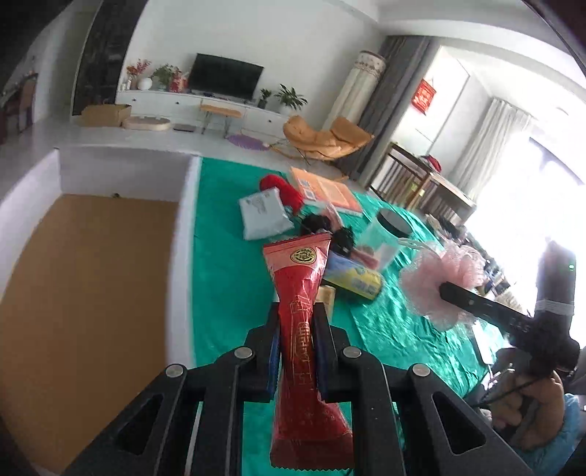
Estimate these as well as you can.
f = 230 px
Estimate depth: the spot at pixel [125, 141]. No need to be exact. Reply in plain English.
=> From the lens, the spot at pixel [125, 141] is about 59 in away.
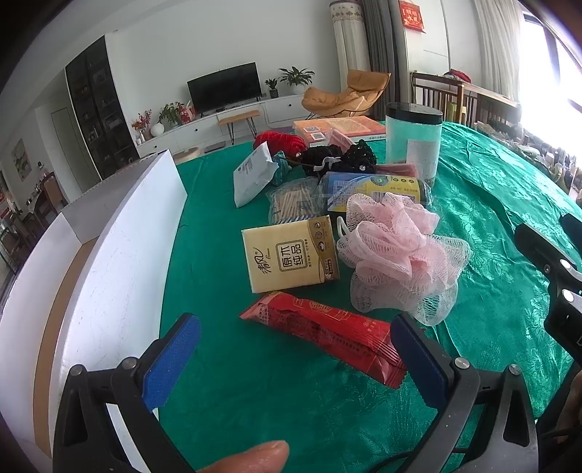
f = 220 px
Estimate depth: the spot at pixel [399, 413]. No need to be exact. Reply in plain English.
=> From the lens, the spot at pixel [399, 413] is about 4 in away.
